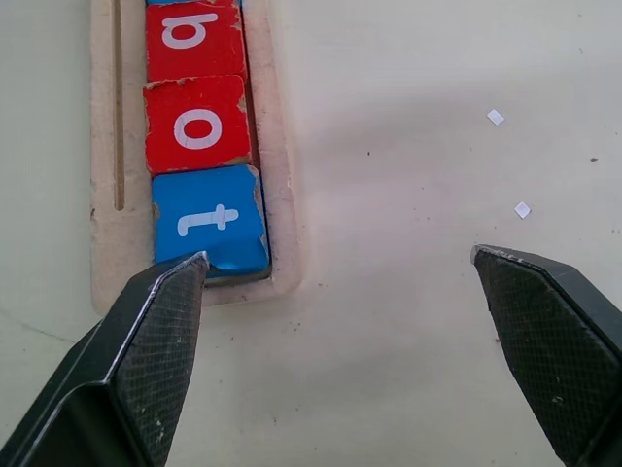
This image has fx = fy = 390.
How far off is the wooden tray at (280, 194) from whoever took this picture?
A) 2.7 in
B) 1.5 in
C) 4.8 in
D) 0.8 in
C

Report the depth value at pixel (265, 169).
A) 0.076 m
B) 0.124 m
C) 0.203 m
B

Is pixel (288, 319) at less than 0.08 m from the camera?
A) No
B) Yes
A

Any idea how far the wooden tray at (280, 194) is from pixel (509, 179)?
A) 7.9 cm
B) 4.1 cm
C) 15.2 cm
A

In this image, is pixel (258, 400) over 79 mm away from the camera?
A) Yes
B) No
A

